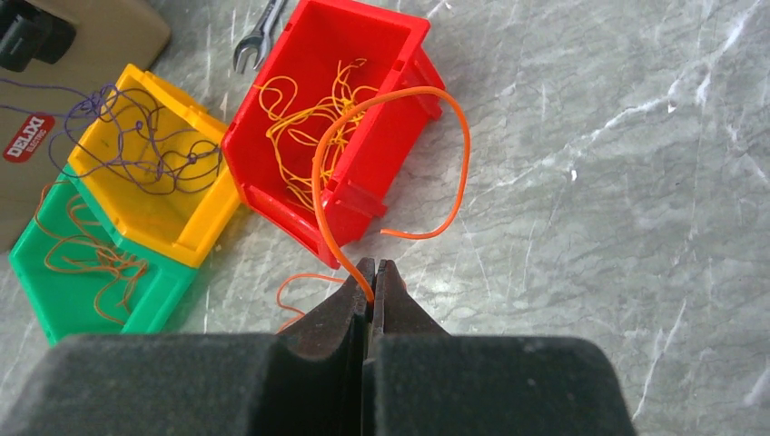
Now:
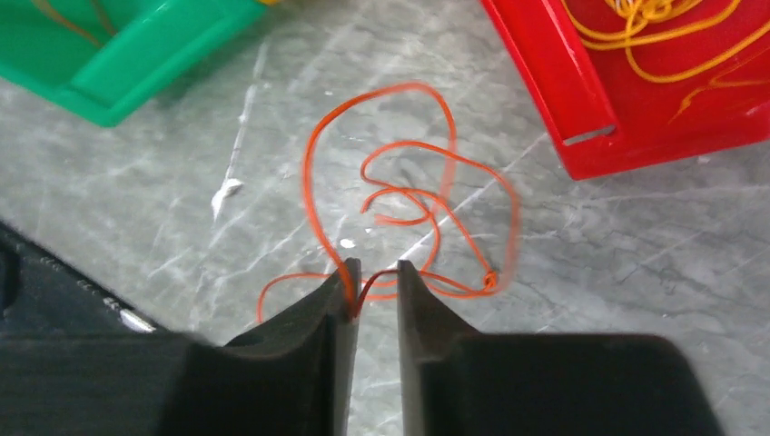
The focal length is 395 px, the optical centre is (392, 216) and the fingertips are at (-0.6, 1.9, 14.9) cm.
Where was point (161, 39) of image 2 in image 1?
[152, 303]
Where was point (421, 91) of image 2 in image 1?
[279, 272]
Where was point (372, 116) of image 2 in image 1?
[262, 297]
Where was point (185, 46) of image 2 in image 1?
[164, 302]
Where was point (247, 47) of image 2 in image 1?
[200, 296]
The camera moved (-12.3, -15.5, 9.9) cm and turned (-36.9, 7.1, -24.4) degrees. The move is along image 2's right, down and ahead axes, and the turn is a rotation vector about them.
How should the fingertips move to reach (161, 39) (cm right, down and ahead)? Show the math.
Same point in image 1: (152, 303)
Lens distortion: small
Corrected for the turn = (152, 303) rotated by (36.9, -7.1, 24.4) degrees = (72, -121)
Disparity in y = -121 − 39 = -160 px
Pixels from centre = -121 − 216 = -337 px
Depth = (focal length × move down − pixels from centre × move ahead) / disparity = (395 × (-15.5) − (-337) × 9.9) / (-160) = (-6122.5 − (-3336.3)) / (-160) = -2786.2 / (-160) = 17.4 cm
Right of the camera ≈ -10.3 cm
Down from the camera ≈ -7.9 cm
From the fingertips = (right, down, depth) − fingertips = (-10.3, -7.9, 17.4) − (-0.6, 1.9, 14.9) = (-9.7, -9.8, 2.5) cm
Would the fingertips close on that exact spot? no
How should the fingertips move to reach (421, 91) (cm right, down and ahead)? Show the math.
Same point in image 1: (279, 272)
Lens distortion: small
Corrected for the turn = (279, 272) rotated by (36.9, -7.1, 24.4) degrees = (245, -80)
Disparity in x = 245 − 421 = -176 px
Pixels from centre = 245 − 392 = -147 px
Depth = (focal length × move right − pixels from centre × move ahead) / disparity = (395 × (-12.3) − (-147) × 9.9) / (-176) = (-4858.5 − (-1455.3)) / (-176) = -3403.2 / (-176) = 19.3 cm
Right of the camera = (x − centre x) × depth / focal length = (421 − 392) × 19.3 / 395 = 1.4 cm
Down from the camera = (y − centre y) × depth / focal length = (91 − 216) × 19.3 / 395 = -6.1 cm
From the fingertips = (right, down, depth) − fingertips = (1.4, -6.1, 19.3) − (-0.6, 1.9, 14.9) = (2.0, -8.0, 4.4) cm
Would the fingertips close on that exact spot? no
